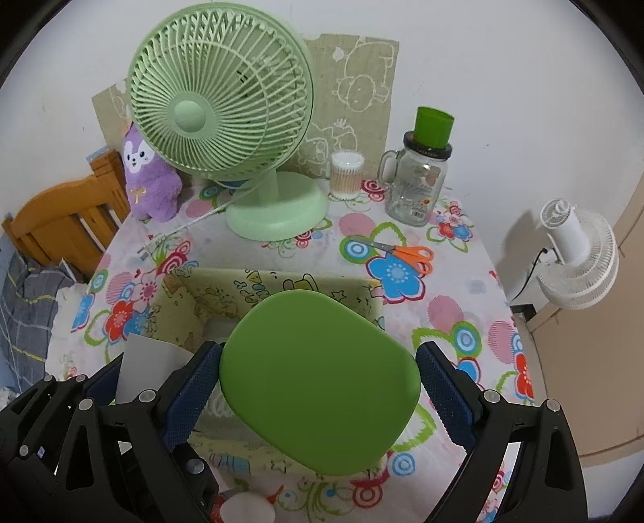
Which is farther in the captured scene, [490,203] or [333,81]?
[490,203]

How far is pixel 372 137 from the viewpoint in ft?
1.32

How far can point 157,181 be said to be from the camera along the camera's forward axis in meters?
0.35

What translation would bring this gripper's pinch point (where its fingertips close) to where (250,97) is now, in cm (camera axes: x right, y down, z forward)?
(-5.8, -18.3, 3.0)

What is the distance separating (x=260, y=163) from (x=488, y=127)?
0.46 meters

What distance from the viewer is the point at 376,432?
9.2 centimetres

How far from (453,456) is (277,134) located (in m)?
0.38

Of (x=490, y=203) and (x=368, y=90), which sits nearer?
(x=368, y=90)

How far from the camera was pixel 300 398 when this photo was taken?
0.10 m

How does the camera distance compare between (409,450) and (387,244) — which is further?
(387,244)

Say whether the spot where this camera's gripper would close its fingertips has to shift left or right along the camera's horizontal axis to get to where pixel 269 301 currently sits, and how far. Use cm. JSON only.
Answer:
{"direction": "left", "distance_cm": 2.6}

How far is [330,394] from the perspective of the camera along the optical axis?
0.10 metres

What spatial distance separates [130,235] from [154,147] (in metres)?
0.25

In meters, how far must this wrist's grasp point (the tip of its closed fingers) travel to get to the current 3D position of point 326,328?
0.02

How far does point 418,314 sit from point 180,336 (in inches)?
10.77

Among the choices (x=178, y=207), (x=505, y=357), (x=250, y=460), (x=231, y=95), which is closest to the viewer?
(x=250, y=460)

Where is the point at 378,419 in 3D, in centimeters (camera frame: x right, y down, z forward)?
(2.6, 6.4, 9.5)

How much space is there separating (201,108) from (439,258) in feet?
1.18

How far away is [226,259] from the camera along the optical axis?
1.128 ft

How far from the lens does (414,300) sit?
0.30 meters

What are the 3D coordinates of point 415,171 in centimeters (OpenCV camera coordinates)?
(13.4, -14.6, 30.9)

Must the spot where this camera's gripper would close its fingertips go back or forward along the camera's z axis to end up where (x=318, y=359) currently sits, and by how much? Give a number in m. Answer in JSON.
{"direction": "back", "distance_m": 0.023}

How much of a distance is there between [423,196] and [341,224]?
0.14 m

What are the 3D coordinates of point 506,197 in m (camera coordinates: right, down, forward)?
(0.482, -0.202, 0.483)

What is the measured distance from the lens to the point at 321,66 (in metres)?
0.29

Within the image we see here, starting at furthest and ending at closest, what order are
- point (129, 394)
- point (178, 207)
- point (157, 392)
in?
point (178, 207)
point (129, 394)
point (157, 392)

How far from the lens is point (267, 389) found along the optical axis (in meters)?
0.10
